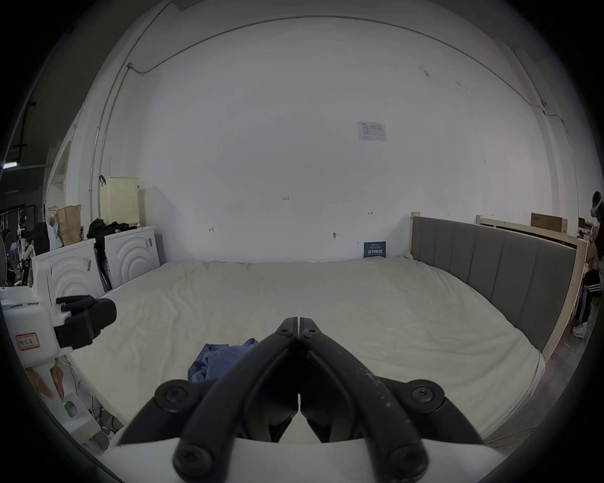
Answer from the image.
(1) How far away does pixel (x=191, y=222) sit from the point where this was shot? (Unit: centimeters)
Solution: 135 cm from the camera.
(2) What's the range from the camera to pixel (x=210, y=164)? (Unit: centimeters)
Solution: Pixel (x=210, y=164) sits about 125 cm away.
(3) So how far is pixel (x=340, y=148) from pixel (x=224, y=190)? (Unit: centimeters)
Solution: ~94 cm
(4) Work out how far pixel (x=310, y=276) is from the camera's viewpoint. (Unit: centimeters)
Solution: Pixel (x=310, y=276) sits about 96 cm away.
